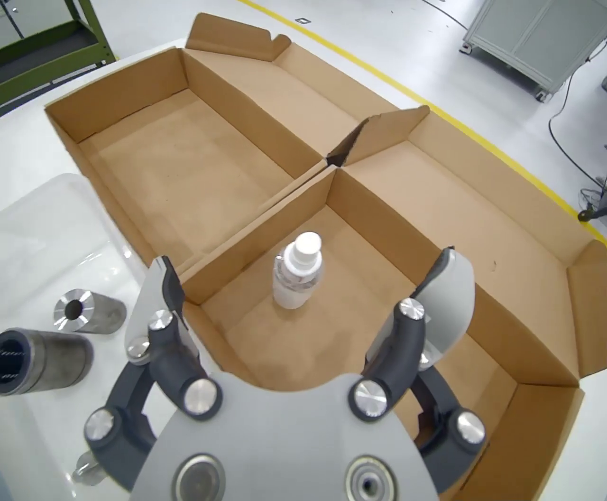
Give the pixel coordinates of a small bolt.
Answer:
(87, 470)

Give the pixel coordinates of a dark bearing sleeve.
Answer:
(45,360)

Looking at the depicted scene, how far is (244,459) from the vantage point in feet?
0.15

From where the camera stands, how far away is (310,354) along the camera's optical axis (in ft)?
0.76

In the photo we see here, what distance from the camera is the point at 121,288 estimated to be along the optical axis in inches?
9.83

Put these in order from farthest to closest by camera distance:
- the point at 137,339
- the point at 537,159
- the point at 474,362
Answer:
the point at 537,159, the point at 474,362, the point at 137,339

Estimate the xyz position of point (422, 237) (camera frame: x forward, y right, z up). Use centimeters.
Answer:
(22.5, 12.7, 0.4)

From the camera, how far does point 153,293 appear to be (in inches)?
3.72

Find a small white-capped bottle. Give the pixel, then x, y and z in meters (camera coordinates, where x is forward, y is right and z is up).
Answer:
[295, 285], at (0.164, -0.001, -0.032)

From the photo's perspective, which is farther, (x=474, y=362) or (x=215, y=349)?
(x=474, y=362)

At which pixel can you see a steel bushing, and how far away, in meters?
(87,310), 0.191 meters

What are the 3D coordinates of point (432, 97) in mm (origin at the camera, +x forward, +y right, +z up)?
(1481, 934, 979)

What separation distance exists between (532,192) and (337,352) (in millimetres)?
361

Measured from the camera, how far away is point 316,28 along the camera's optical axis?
1779mm

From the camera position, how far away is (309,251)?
0.13m

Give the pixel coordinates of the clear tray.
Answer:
[43,214]

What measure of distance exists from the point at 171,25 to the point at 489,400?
8.738 ft

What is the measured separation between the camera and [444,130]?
34.5 centimetres

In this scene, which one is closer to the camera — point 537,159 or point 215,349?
point 215,349

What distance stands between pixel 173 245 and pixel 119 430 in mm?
232

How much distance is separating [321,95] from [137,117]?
0.32m

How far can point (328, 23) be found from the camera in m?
1.84
